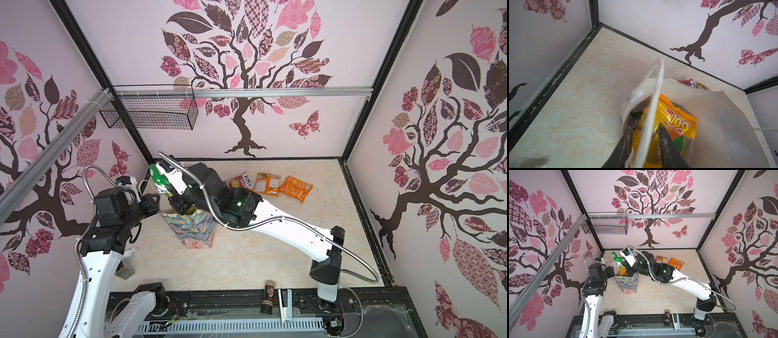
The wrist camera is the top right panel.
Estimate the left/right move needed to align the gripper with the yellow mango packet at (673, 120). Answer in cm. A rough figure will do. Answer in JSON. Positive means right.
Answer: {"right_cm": 6}
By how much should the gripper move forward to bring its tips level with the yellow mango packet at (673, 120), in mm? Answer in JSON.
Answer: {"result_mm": 79}
